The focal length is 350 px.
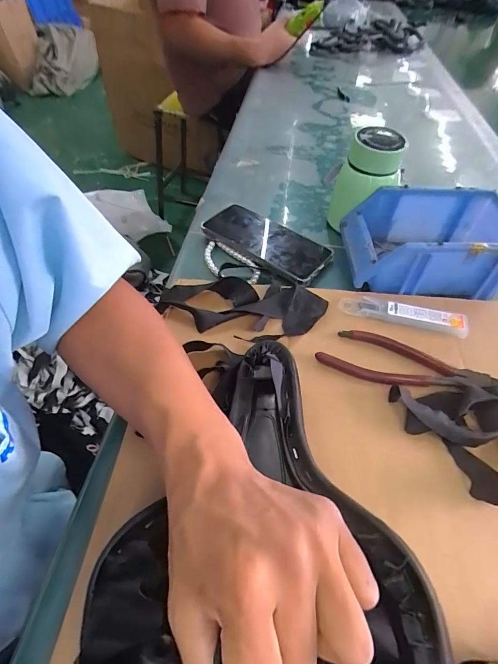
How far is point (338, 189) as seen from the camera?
1.537 feet

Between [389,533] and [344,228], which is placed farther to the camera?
[344,228]

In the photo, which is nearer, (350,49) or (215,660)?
(215,660)

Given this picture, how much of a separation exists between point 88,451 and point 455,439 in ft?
1.330

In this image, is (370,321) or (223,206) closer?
(370,321)

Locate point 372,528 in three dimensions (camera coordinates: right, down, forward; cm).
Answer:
(6.3, 10.0, 17.8)

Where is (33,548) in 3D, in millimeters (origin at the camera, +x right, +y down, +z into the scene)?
(-207, 208, 337)

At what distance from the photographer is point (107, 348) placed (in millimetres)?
236

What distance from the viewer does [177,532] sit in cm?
16.1

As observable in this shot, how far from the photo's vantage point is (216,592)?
13.4cm

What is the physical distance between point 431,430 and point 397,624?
0.156 m

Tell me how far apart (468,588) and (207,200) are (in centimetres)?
51.8

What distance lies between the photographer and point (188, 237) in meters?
0.483

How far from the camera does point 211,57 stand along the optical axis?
118.2cm

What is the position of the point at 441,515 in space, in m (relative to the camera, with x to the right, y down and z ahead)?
(0.141, 0.134, 0.256)

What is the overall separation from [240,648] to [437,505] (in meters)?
0.197

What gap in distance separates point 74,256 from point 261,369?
0.509 feet

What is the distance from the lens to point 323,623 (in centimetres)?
13.9

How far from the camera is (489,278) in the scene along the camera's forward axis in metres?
0.378

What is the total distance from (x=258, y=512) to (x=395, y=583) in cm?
7.6

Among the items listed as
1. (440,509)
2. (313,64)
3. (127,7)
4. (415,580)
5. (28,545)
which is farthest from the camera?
(127,7)

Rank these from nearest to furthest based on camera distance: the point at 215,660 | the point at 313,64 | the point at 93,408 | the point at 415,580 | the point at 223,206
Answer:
the point at 215,660, the point at 415,580, the point at 223,206, the point at 93,408, the point at 313,64

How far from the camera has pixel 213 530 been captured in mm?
152
